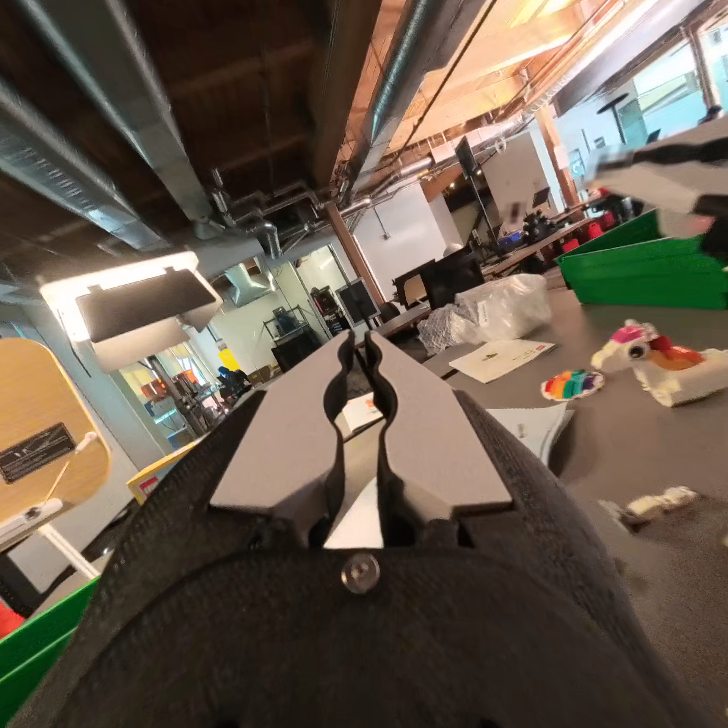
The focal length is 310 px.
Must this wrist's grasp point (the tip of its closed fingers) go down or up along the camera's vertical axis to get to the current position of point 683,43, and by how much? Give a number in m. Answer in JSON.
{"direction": "up", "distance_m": 4.486}

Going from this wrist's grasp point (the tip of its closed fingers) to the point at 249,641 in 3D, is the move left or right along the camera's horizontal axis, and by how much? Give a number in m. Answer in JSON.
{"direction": "left", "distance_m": 0.016}

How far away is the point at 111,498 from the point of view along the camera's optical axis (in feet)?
12.40

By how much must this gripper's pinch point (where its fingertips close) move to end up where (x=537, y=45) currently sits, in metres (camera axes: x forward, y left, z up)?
(4.331, -2.546, 4.663)

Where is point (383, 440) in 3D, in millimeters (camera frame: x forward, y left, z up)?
(80, -5, -20)

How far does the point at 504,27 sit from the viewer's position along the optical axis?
4295mm

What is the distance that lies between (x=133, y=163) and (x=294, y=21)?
203.2cm

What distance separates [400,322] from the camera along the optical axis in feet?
8.61

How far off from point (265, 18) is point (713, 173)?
3.77 meters

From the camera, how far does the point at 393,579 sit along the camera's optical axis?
0.162 feet

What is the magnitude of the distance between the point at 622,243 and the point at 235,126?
438.5 centimetres

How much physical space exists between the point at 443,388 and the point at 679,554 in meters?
0.20

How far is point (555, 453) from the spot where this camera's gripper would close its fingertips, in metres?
0.24

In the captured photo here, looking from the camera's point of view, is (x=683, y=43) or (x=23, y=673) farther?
(x=683, y=43)

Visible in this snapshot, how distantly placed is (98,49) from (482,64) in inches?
189.55

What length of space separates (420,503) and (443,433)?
0.066 feet

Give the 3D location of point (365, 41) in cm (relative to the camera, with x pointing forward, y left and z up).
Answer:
(260.4, -1.5, 274.6)

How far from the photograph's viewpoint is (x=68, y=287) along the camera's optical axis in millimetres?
416

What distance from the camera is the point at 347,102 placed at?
3.22m

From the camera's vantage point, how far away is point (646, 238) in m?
0.58

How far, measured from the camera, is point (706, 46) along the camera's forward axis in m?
4.12

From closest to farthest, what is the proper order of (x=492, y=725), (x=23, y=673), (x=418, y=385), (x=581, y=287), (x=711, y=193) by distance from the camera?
(x=492, y=725) → (x=418, y=385) → (x=711, y=193) → (x=23, y=673) → (x=581, y=287)

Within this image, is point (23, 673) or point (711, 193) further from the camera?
point (23, 673)

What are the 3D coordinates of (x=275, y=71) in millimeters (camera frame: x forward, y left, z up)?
(3140, 906, 3011)

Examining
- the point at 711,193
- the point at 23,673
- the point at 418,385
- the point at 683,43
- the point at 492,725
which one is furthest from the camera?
the point at 683,43

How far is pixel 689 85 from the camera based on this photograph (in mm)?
4454

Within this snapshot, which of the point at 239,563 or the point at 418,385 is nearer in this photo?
the point at 239,563
